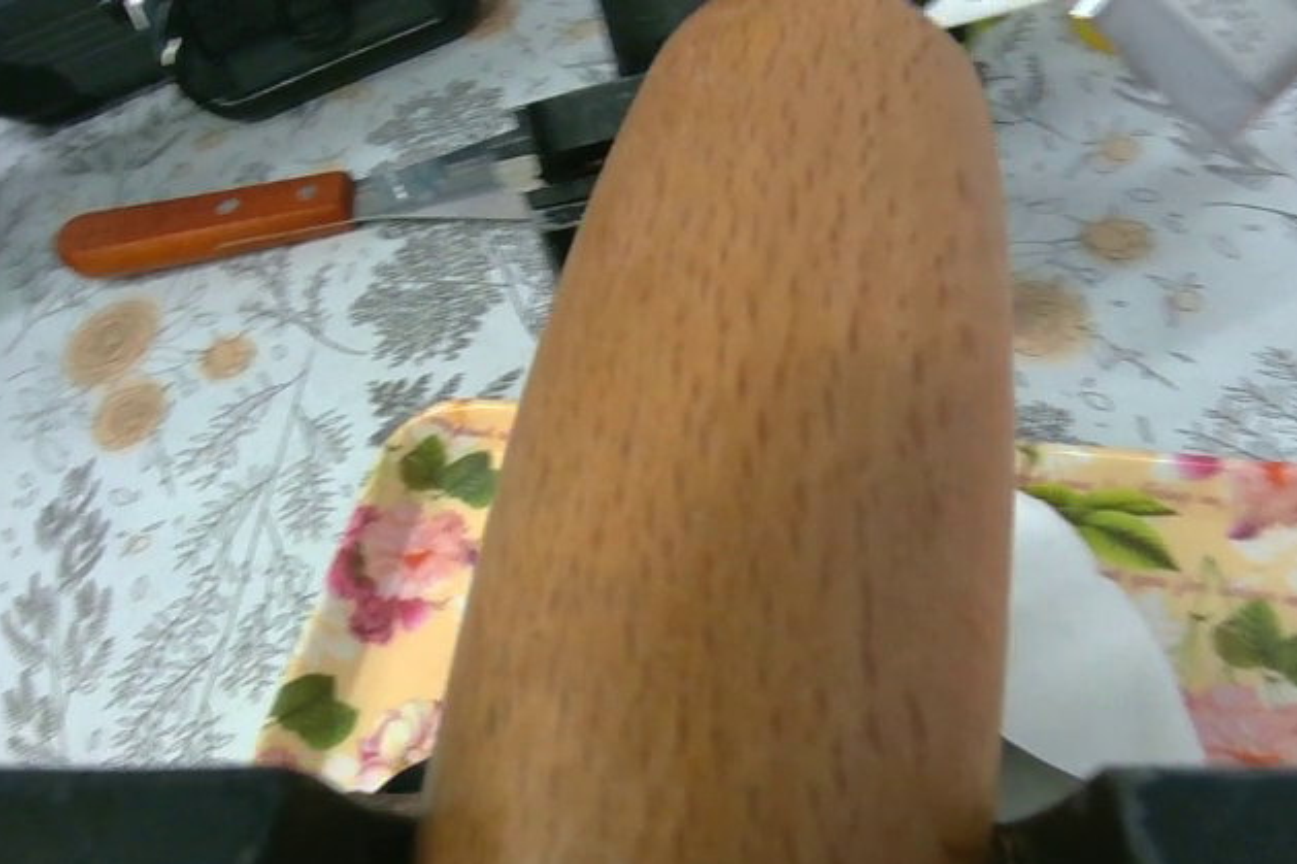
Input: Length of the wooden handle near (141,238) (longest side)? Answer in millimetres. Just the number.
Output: 112
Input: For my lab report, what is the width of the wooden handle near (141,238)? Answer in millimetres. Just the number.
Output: 25
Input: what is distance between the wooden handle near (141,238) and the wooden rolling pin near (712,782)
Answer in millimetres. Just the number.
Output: 380
